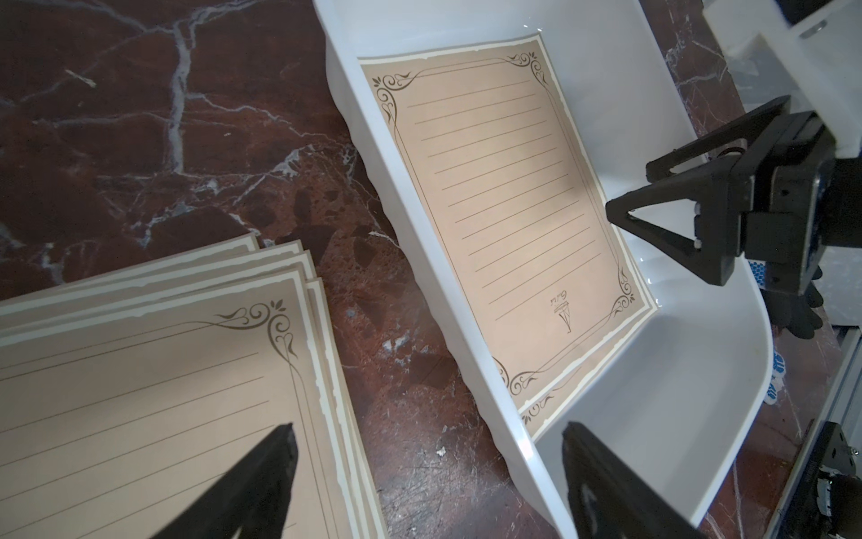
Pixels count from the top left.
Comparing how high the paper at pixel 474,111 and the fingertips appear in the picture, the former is higher.
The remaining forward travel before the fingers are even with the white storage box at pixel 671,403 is 0.103 meters.
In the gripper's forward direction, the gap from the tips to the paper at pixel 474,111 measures 0.202 meters.
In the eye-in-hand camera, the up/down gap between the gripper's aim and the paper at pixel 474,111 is 0.084 meters up.
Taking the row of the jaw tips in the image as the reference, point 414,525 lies below it.
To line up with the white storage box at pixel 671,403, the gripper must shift right.
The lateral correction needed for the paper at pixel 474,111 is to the right.
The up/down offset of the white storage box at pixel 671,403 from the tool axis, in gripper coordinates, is 0.106 meters down.
